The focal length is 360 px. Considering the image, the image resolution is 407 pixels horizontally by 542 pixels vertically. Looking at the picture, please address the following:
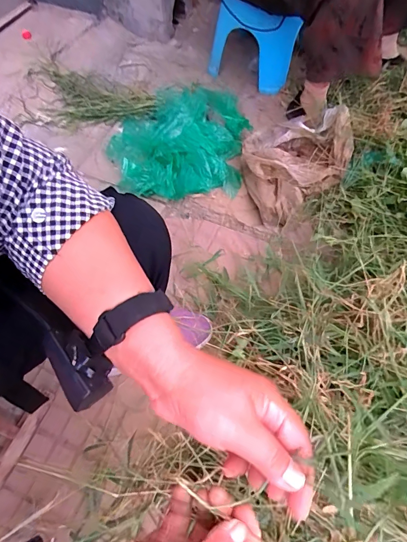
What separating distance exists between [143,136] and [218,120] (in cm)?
24.2

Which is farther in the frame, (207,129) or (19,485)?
(207,129)

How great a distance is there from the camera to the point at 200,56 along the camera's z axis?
1321mm

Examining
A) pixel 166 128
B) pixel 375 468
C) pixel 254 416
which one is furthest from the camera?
pixel 166 128

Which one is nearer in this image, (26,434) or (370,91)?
(26,434)

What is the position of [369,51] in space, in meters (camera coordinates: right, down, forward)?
(0.406, -0.540, 0.874)

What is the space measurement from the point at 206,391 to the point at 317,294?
1.550ft

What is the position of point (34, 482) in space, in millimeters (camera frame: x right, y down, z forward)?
(-316, 395, 683)

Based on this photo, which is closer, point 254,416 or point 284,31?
point 254,416

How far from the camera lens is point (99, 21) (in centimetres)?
135.6

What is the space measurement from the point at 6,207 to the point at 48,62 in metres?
1.168

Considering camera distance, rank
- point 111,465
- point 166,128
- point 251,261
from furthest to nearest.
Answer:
1. point 166,128
2. point 251,261
3. point 111,465

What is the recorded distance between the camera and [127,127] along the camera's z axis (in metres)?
1.143

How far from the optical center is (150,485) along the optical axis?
664mm

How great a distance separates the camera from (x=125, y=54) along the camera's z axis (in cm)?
137.7

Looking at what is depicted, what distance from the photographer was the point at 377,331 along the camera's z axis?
2.008ft

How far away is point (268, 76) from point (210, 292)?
81.1 centimetres

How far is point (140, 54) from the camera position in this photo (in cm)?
135.1

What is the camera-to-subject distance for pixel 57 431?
2.367 ft

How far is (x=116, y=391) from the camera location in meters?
0.737

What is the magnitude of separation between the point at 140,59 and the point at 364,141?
2.931 feet

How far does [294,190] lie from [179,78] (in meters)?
0.691

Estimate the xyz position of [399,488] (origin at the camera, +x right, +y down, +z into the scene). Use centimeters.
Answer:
(27.9, 31.0, 51.3)
